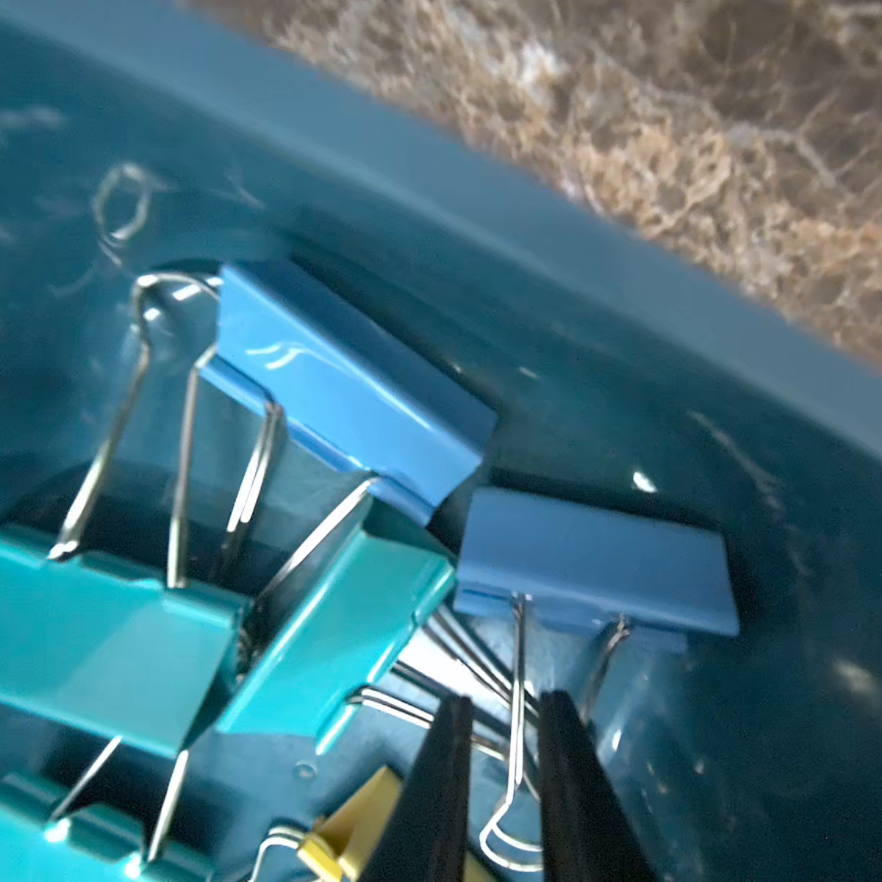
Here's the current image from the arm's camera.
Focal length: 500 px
Numbering them 1 and 2 from the left in this photo, which gets number 1, the teal binder clip seen at 65,635 or the yellow clip seen at 324,850?
The teal binder clip

If the yellow clip seen at 324,850 tows the teal binder clip seen at 65,635 behind it, which way is the pair heading in the image, right or left?
Right

